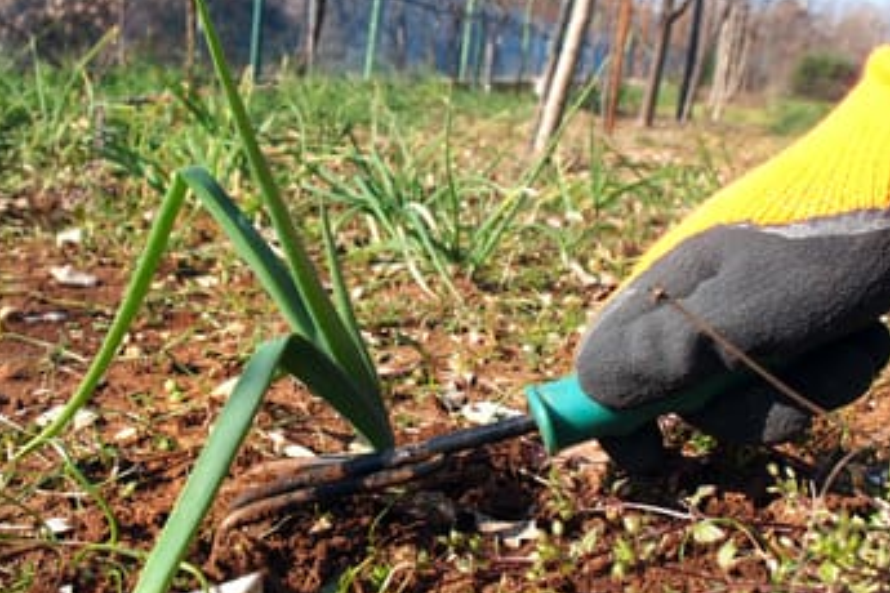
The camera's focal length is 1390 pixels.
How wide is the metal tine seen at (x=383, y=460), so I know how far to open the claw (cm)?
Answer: 1.2cm.
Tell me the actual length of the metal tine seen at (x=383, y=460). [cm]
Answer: 11.3cm.
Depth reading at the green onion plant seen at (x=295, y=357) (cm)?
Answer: 46.4cm.
